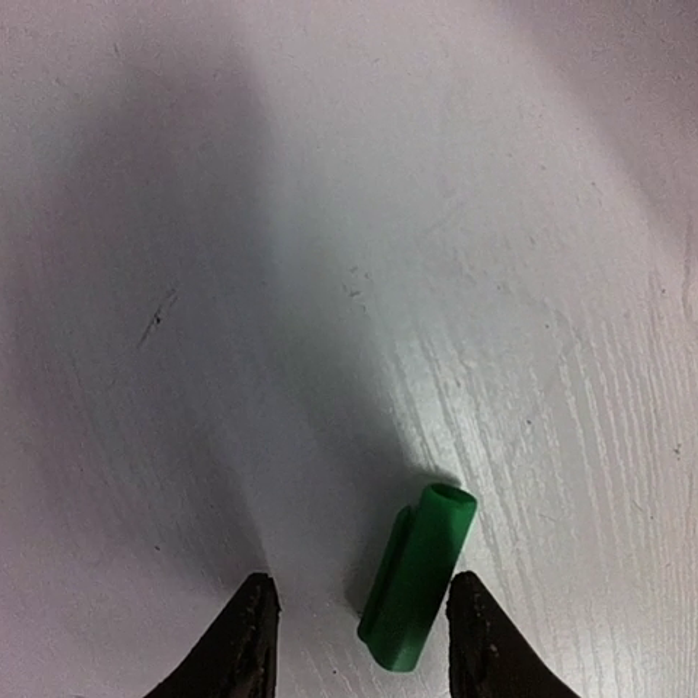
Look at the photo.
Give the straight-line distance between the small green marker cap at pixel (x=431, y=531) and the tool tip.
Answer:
0.019 m
